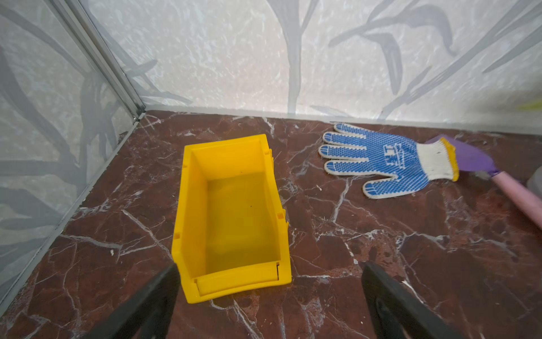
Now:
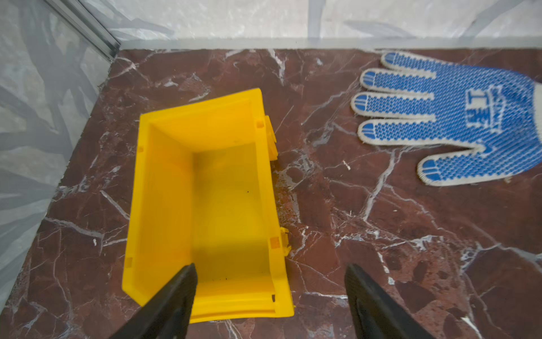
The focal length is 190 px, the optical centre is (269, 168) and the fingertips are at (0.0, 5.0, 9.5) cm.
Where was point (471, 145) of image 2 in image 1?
[390, 175]
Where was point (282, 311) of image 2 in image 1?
[284, 279]
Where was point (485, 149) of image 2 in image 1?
[398, 177]
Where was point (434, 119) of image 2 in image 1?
[368, 160]
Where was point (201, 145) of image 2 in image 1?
[216, 173]
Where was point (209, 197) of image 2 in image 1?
[219, 211]
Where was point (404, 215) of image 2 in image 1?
[359, 217]
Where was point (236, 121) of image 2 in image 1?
[247, 154]
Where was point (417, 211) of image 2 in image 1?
[366, 215]
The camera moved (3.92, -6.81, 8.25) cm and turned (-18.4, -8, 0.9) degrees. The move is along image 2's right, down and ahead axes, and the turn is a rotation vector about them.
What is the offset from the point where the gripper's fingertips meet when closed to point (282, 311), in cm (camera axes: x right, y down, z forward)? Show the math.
Same point in image 1: (284, 279)
Lens distortion: small
With the camera's turn undone = (284, 279) rotated by (18.4, 8, -0.9) degrees = (309, 209)
Parallax in y = 209 − 311 = -102 px
Pixels from centre = 209 − 168 = 41 px
Depth = (focal length × move down − pixels from centre × move ahead) ÷ parallax = (190 × (-6.81) − 41 × 8.25) ÷ (-102) = (-1293.9 − 338.25) ÷ (-102) = -1632.15 ÷ (-102) = 16.0 cm
Right of the camera ≈ 1.1 cm
Down from the camera ≈ 11.3 cm
Offset = (right, down, depth) − fingertips = (1.1, 11.3, 16.0) − (0.0, 5.0, 9.5) = (1.1, 6.3, 6.5) cm
Between the fingers? no
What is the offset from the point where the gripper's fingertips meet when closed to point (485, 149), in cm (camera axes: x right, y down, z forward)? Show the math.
Same point in image 1: (398, 177)
Lens distortion: small
With the camera's turn undone = (398, 177) rotated by (18.4, 8, -0.9) degrees = (448, 109)
Parallax in y = 109 − 149 = -40 px
Pixels from centre = 109 − 168 = -59 px
Depth = (focal length × move down − pixels from centre × move ahead) ÷ parallax = (190 × (-6.81) − (-59) × 8.25) ÷ (-40) = (-1293.9 − (-486.75)) ÷ (-40) = -807.15 ÷ (-40) = 20.2 cm
Right of the camera = (x − centre x) × depth ÷ focal length = (485 − 269) × 20.2 ÷ 190 = 23.0 cm
Down from the camera = (y − centre y) × depth ÷ focal length = (149 − 168) × 20.2 ÷ 190 = -2.0 cm
Offset = (right, down, depth) − fingertips = (23.0, -2.0, 20.2) − (0.0, 5.0, 9.5) = (23.0, -7.0, 10.7) cm
Between the fingers? no
